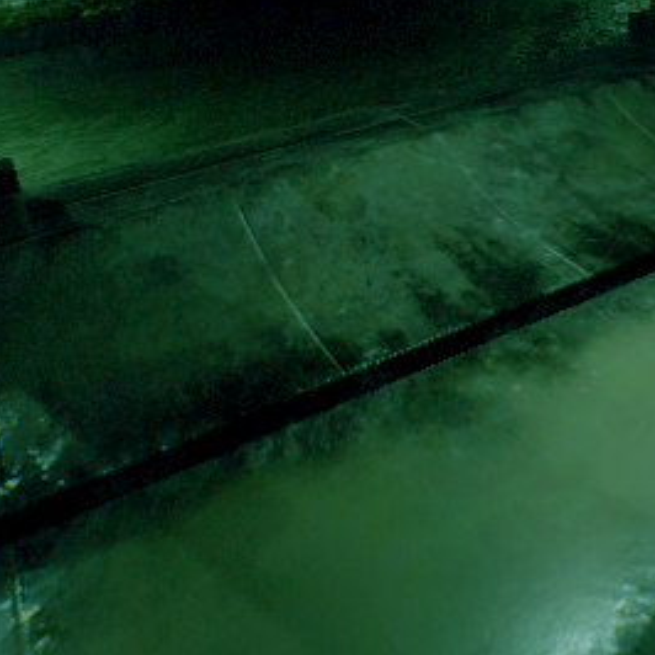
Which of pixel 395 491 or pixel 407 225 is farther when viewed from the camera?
pixel 407 225

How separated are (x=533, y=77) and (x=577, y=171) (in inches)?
45.0

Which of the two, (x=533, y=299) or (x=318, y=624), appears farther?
(x=533, y=299)

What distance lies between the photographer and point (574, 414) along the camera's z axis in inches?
119

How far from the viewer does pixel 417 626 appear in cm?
243

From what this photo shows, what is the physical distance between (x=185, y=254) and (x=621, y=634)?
2397mm

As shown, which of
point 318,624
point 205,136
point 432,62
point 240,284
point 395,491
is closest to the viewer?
point 318,624

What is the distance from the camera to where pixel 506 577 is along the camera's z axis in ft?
8.25

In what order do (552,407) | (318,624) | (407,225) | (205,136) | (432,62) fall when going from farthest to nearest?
(432,62)
(205,136)
(407,225)
(552,407)
(318,624)

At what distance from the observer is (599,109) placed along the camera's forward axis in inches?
183

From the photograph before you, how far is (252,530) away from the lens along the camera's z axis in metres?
2.81

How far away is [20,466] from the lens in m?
3.03

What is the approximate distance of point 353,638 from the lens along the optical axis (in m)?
2.43

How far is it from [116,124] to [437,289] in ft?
14.4

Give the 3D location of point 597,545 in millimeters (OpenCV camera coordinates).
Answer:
(827, 625, 2555)

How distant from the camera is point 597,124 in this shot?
180 inches

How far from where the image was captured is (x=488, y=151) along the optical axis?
4358mm

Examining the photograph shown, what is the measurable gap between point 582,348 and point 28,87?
627 centimetres

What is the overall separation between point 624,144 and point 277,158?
2064 mm

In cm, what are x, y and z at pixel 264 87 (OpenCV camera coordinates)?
(-61, -237, 745)

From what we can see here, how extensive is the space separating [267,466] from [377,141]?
82.8 inches

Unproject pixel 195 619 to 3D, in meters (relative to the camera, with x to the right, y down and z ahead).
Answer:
(-0.37, 0.80, 2.57)

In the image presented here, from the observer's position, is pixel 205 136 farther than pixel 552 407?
Yes
